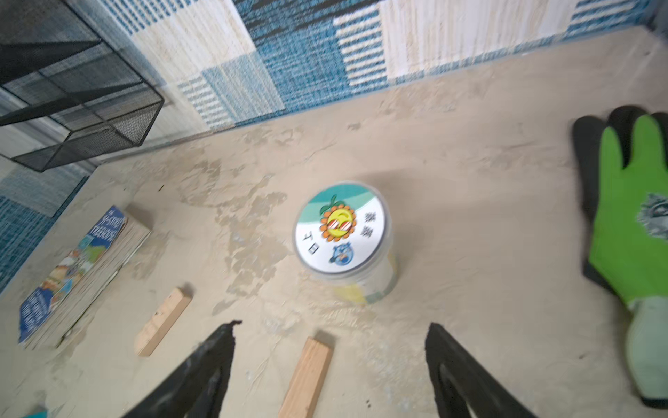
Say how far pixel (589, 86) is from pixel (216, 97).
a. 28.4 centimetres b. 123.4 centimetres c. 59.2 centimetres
c. 59.2 centimetres
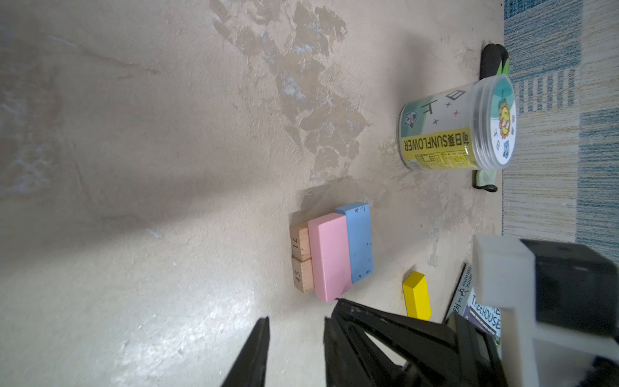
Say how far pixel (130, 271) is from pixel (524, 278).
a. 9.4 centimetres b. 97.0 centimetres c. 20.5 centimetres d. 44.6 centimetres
c. 20.5 centimetres
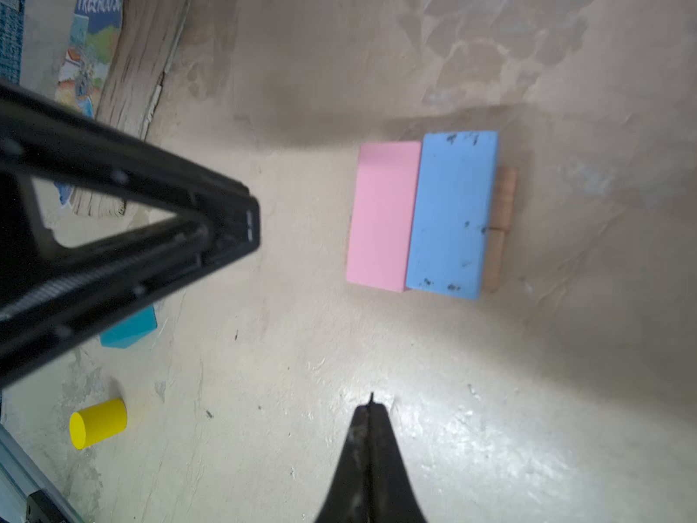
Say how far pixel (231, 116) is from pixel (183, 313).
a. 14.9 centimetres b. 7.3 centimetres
a. 14.9 centimetres
